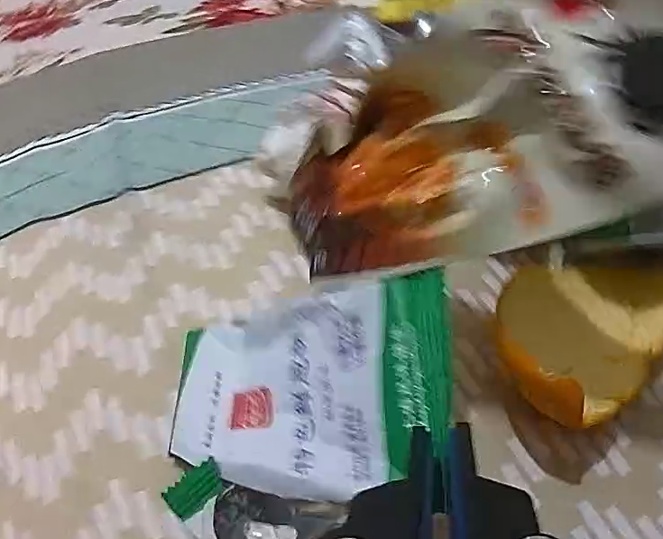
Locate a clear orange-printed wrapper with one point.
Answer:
[436,176]

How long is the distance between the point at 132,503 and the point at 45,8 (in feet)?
3.056

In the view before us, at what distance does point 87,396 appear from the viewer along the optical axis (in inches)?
6.73

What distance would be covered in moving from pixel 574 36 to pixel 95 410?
6.95 inches

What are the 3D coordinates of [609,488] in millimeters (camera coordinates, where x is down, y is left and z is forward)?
(68, -84, 146)

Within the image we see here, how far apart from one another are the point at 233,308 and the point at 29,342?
3.22 inches

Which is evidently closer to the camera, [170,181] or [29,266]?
[29,266]

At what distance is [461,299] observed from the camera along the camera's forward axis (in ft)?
0.664

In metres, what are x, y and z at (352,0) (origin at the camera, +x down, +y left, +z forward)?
(-0.349, -0.014, 0.664)

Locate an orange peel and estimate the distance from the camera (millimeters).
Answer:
(584, 343), 154 millimeters

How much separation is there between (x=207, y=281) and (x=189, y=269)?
0.41 inches

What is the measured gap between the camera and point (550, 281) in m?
0.169

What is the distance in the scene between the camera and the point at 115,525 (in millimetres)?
140

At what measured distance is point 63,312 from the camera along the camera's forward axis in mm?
197

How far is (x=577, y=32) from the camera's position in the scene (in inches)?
4.61

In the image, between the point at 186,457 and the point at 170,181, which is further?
the point at 170,181

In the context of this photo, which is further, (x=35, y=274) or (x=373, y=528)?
(x=35, y=274)

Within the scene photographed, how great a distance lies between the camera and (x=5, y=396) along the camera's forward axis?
0.169m

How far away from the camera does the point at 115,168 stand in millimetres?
269
